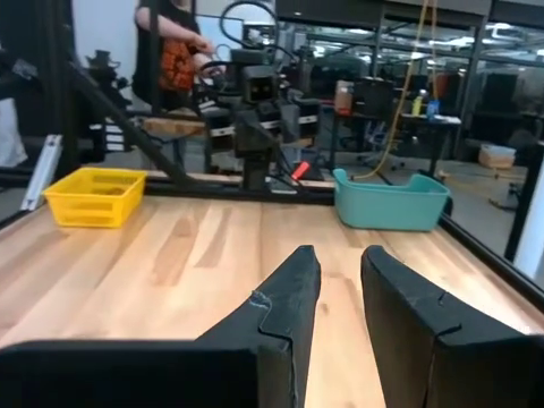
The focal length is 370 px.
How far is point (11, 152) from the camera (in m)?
2.802
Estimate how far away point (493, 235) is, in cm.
300.2
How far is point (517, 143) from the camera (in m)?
4.876
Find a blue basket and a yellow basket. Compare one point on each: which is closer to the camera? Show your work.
Blue basket: pixel (375, 205), depth ≈ 64.6 cm
Yellow basket: pixel (93, 198), depth ≈ 53.8 cm
Depths: 53.8 < 64.6
Answer: yellow basket
